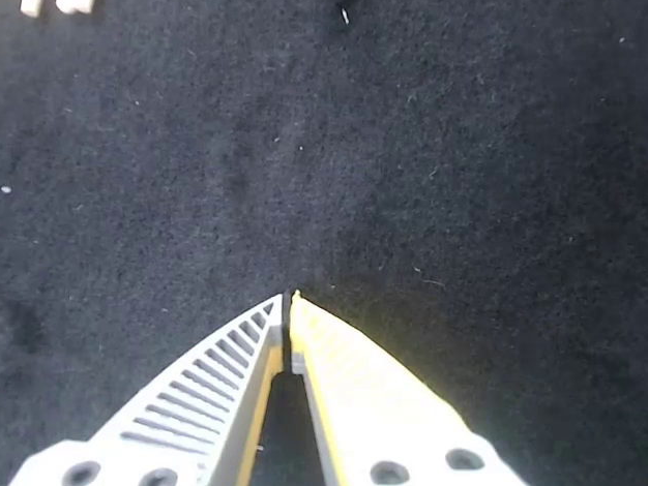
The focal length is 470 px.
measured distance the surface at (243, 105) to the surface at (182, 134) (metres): 0.02
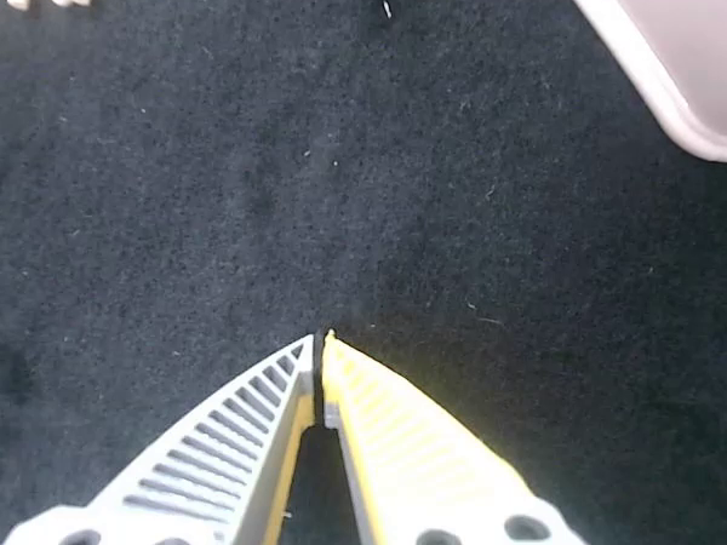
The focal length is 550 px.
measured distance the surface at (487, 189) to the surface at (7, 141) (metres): 0.12
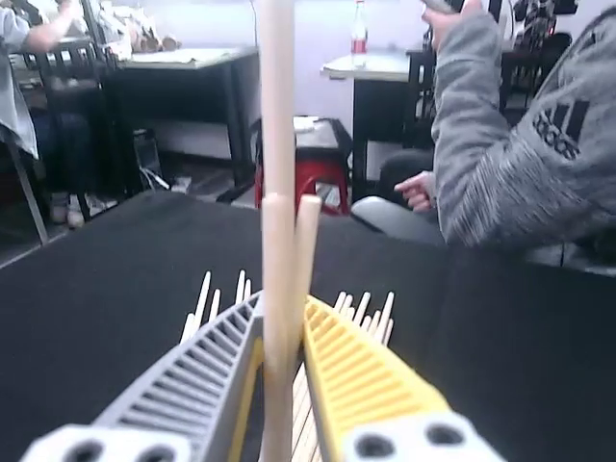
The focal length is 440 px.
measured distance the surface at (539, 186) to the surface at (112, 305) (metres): 0.40
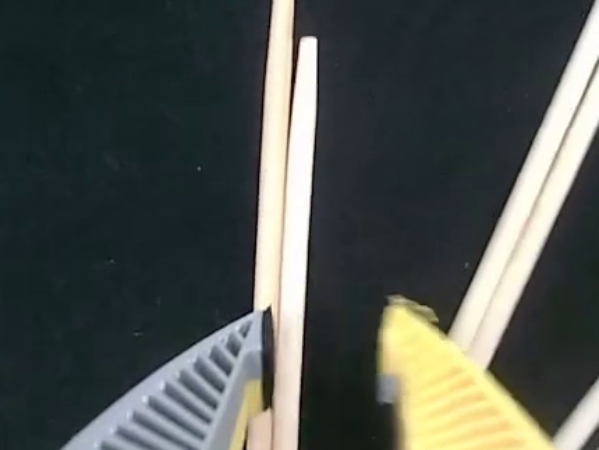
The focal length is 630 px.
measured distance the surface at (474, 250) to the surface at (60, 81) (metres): 0.10
